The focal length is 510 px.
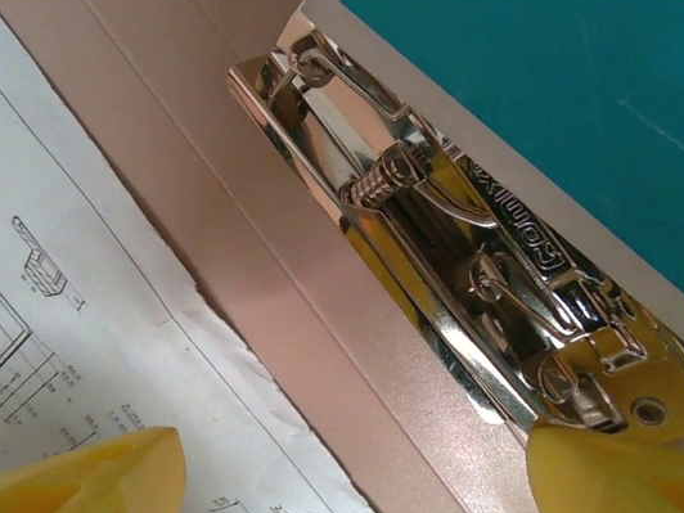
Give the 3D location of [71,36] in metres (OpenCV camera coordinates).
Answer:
(-0.060, -0.049, 0.113)

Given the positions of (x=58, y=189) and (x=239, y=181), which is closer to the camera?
(x=239, y=181)

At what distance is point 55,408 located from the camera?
165mm

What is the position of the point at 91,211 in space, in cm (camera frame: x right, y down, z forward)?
(-6.3, -1.1, 12.8)

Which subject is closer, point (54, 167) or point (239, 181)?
point (239, 181)

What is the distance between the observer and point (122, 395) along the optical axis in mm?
148

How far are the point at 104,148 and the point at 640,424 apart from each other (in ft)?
0.405

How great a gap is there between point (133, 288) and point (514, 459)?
100 mm

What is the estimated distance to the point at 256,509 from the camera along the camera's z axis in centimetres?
14.0

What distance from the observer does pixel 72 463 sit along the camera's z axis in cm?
7.6

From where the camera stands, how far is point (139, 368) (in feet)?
0.461

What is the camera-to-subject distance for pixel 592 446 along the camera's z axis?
0.250 ft

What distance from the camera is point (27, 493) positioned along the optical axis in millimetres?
70

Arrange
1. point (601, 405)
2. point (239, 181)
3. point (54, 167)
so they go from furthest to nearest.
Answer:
point (54, 167) > point (239, 181) > point (601, 405)

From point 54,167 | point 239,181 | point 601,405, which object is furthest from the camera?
point 54,167

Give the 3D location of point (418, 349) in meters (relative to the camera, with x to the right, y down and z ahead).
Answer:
(0.016, 0.019, 0.103)

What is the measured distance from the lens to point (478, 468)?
107 millimetres

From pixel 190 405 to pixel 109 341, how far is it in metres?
0.030

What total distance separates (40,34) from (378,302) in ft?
0.321

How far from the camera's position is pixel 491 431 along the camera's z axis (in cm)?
10.3

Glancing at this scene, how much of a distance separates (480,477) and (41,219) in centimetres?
12.8

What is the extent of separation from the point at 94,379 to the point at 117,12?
4.02 inches

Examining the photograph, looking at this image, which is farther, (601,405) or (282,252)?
(282,252)
